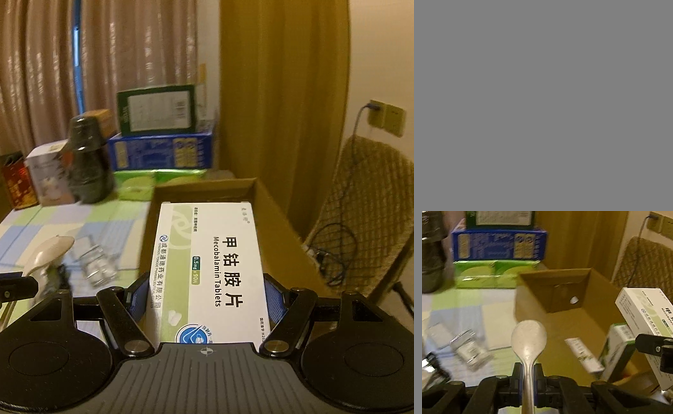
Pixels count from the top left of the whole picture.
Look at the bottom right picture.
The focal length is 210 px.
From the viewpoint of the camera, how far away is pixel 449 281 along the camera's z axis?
638 mm

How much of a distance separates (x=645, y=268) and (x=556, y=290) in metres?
0.541

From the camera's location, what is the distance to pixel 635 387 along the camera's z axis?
0.275 m

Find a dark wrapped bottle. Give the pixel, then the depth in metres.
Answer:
(426,252), 0.497 metres

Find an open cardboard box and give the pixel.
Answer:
(561, 288)

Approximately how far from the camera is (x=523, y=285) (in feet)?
1.401

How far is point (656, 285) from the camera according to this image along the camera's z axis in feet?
2.627

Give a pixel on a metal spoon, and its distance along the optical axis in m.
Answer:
(529,338), 0.177 m

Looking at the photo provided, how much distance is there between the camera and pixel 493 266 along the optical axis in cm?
59.5

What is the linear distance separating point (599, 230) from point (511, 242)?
0.536 metres

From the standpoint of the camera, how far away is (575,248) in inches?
36.30

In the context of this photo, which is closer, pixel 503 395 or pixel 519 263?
pixel 503 395

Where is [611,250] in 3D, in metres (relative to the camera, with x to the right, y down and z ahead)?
(0.344, -0.328, 1.031)

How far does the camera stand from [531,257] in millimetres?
615

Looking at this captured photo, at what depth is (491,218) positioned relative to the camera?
52.1 centimetres

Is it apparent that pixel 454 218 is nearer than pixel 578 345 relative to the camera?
No

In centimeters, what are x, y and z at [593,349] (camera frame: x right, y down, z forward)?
(11.1, 8.7, 48.3)

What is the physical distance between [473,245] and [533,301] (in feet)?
0.979

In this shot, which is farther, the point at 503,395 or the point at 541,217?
the point at 541,217

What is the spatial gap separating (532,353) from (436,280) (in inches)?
20.78
